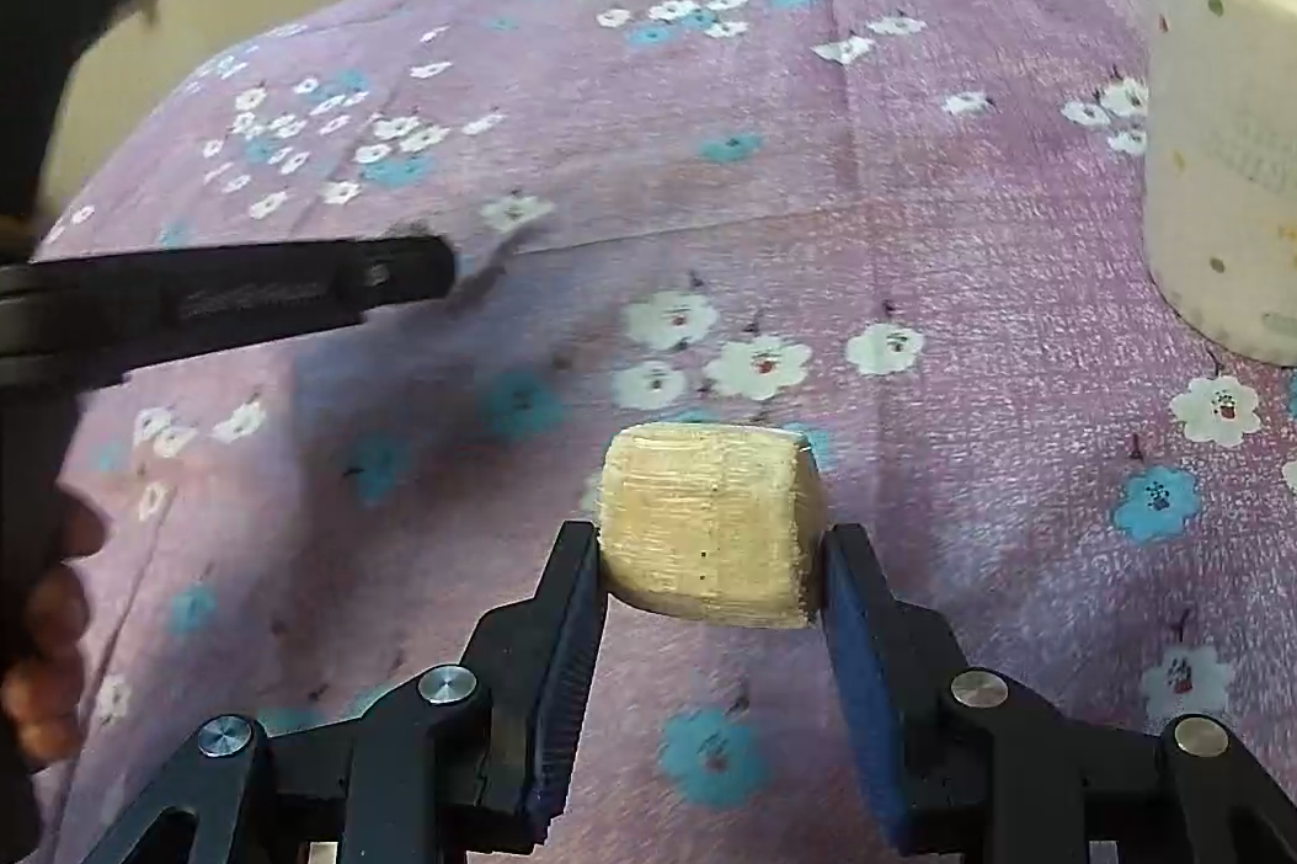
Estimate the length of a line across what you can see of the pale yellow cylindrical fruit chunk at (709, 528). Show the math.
Real size ≈ 3.0 cm
Opposite edges: (699, 621), (721, 424)
Size in the image = sqrt((721 - 699)^2 + (621 - 424)^2) = 198 px
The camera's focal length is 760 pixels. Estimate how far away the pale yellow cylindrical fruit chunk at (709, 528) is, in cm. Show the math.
Depth = focal length * real size / size in the image = 760 * 3.0 / 198 = 11.5 cm
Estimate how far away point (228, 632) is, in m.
0.180
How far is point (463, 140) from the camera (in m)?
0.336
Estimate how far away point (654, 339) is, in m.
0.220
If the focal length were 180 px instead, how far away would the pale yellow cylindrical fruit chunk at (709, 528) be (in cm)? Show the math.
Depth = focal length * real size / size in the image = 180 * 3.0 / 198 = 2.7 cm
